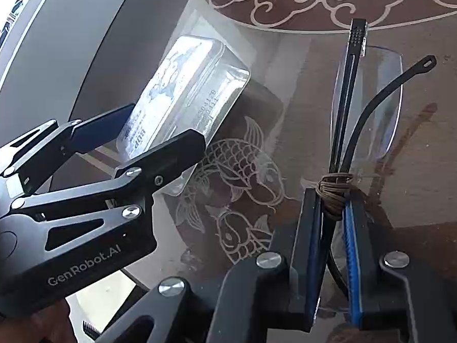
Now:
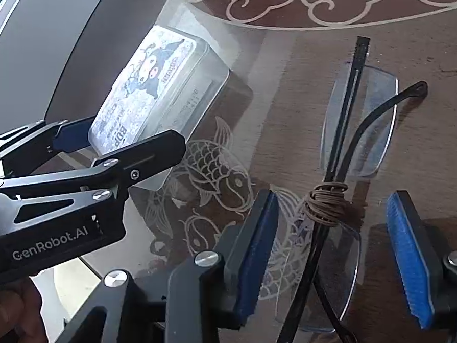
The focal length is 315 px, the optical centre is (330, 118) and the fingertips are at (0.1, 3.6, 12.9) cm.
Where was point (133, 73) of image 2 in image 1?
[158, 80]
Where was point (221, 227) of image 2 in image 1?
[253, 221]
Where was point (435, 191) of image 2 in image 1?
out of view
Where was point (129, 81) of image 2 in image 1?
[154, 88]
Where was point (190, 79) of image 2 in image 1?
[208, 80]
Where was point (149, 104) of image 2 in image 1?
[168, 106]
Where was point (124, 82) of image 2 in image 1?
[150, 90]
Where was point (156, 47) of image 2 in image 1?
[179, 54]
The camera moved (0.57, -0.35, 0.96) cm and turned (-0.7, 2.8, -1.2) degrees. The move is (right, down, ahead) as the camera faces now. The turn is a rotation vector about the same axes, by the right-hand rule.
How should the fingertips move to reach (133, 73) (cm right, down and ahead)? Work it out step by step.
Same point in image 1: (158, 80)
Lens distortion: too large to triangulate
Depth by eye ≈ 16.2 cm
Right of the camera ≈ -11.9 cm
Down from the camera ≈ -2.7 cm
From the fingertips = (right, down, depth) - fingertips = (-11.9, -2.7, 16.2) - (0.1, 3.6, 12.9) = (-12.0, -6.3, 3.3) cm
Would the fingertips close on that exact spot? no
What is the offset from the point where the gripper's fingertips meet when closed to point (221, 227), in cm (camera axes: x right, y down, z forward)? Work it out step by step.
Same point in image 1: (253, 221)
Lens distortion: too large to triangulate
Depth by eye ≈ 14.6 cm
Right of the camera ≈ -5.5 cm
Down from the camera ≈ 5.5 cm
From the fingertips = (right, down, depth) - fingertips = (-5.5, 5.5, 14.6) - (0.1, 3.6, 12.9) = (-5.6, 1.9, 1.7) cm
Would the fingertips close on that exact spot? no
